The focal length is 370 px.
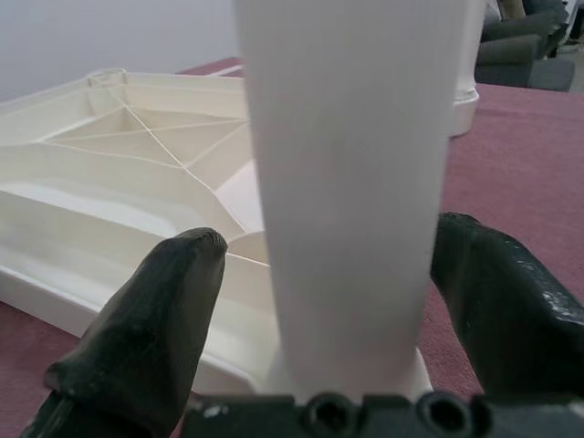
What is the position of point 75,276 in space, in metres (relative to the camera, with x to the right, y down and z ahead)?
(-0.112, 0.032, 0.187)

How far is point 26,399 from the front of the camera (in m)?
0.160

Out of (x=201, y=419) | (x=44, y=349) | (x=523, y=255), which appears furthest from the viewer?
(x=44, y=349)

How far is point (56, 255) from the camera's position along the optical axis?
0.189 meters

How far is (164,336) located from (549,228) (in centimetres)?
23.8

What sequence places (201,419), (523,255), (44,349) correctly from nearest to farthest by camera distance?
(201,419)
(523,255)
(44,349)

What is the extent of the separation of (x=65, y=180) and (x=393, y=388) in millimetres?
255

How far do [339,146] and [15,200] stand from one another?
0.186 metres

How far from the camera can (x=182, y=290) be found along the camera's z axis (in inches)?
2.69

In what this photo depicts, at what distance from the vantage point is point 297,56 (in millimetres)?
60

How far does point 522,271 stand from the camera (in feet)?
0.217

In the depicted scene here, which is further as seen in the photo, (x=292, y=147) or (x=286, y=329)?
(x=286, y=329)

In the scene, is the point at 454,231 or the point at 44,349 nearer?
the point at 454,231

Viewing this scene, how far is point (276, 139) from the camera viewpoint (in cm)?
6.6

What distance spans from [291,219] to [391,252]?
23 millimetres

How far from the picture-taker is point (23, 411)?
15.5 centimetres

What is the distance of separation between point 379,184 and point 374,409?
0.124 feet

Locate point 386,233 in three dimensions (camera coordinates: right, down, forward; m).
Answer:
(0.019, 0.004, 0.075)

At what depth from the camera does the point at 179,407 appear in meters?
0.069

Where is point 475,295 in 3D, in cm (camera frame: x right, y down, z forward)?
(3.6, 1.7, 7.4)

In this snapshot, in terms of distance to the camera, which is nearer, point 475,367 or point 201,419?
point 201,419

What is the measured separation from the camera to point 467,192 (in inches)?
10.31
